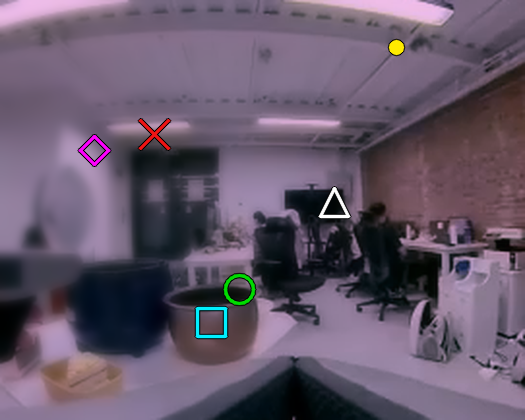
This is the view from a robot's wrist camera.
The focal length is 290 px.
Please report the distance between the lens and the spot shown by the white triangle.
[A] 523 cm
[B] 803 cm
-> A
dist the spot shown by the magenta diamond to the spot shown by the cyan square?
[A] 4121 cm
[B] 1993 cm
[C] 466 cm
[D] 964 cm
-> C
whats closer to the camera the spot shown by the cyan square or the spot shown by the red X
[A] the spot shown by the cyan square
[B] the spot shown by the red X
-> A
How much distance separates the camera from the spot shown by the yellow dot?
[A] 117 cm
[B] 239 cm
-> B
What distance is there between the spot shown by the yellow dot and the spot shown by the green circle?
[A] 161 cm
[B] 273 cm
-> B
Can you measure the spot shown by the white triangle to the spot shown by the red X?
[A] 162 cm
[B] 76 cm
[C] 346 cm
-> C
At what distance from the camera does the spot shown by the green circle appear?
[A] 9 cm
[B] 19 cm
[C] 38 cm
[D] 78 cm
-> D
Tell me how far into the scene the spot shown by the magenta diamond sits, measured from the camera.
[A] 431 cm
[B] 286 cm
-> A
